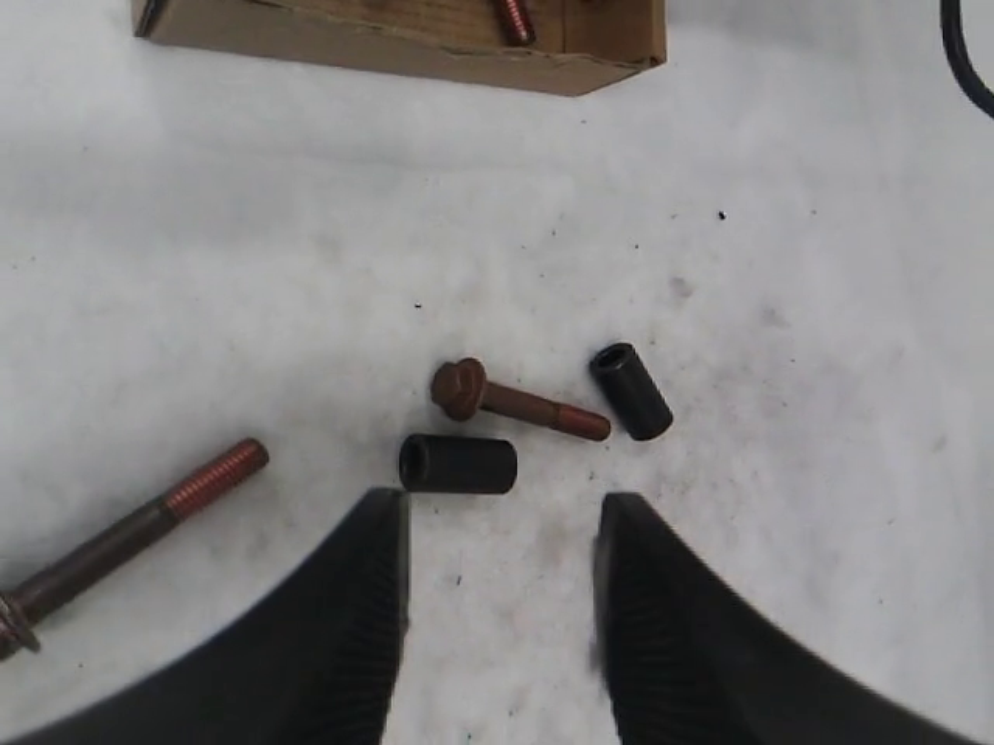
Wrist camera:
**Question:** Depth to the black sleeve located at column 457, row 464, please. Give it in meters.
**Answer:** 0.231 meters

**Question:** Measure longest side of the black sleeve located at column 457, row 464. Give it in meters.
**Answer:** 0.037 meters

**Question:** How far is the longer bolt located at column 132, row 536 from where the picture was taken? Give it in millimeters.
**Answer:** 188 millimeters

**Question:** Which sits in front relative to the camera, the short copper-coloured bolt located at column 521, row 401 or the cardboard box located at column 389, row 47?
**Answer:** The cardboard box

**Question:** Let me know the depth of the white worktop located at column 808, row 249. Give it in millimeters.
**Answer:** 357 millimeters

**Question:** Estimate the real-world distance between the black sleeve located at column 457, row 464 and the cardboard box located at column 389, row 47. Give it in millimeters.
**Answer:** 121 millimeters

